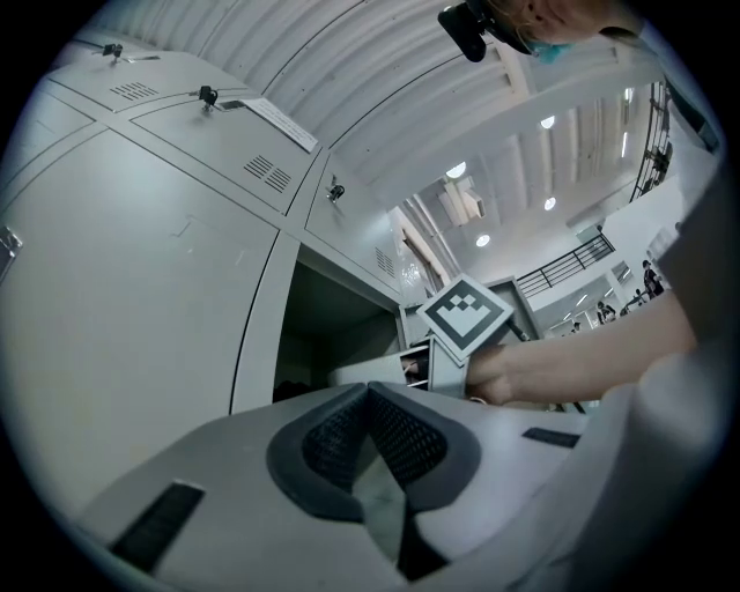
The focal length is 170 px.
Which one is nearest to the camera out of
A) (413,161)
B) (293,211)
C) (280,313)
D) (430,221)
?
(280,313)

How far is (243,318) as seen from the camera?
122mm

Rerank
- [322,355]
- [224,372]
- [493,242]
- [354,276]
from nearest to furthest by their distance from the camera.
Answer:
1. [224,372]
2. [354,276]
3. [322,355]
4. [493,242]

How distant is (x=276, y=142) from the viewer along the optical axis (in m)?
0.248

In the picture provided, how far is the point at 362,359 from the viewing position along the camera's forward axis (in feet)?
1.460

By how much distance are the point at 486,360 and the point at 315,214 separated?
29.4 centimetres

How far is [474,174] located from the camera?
3275 millimetres

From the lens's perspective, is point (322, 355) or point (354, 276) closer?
point (354, 276)

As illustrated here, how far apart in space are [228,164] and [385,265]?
34.2cm

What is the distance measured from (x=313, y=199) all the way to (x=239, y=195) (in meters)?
0.140

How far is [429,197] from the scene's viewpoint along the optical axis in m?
3.788

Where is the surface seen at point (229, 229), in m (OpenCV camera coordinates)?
(-0.135, -0.063, 0.135)

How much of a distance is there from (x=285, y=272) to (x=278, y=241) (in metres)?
0.041

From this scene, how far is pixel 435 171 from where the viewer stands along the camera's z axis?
1164 millimetres

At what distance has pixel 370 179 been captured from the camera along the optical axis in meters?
1.423

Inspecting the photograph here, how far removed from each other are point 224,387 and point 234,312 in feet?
0.187

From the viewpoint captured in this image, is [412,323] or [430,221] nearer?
[412,323]

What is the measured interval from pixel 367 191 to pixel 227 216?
1.678ft

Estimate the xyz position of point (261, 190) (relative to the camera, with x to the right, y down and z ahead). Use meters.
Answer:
(-0.140, -0.136, 0.185)

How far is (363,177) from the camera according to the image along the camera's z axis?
1398 millimetres

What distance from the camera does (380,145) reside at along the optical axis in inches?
45.89

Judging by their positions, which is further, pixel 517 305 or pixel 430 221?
pixel 430 221

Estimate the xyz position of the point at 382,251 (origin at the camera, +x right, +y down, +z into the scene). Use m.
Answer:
(0.029, -0.106, 0.417)
